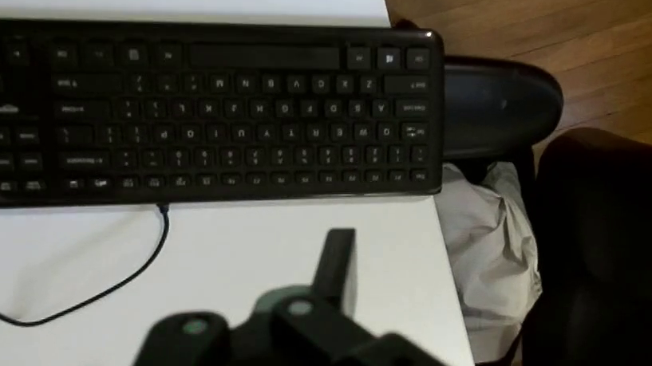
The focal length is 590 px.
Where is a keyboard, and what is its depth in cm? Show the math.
Location: (49, 112)
Endpoints: (164, 23), (164, 202)
Size in the image = 202 - 23 = 179 px
True size ≈ 13.6 cm
Depth = focal length * true size / size in the image = 590 * 13.6 / 179 = 44.8 cm
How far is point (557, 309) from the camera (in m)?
0.821
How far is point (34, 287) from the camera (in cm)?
48.4
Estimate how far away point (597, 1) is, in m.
1.241
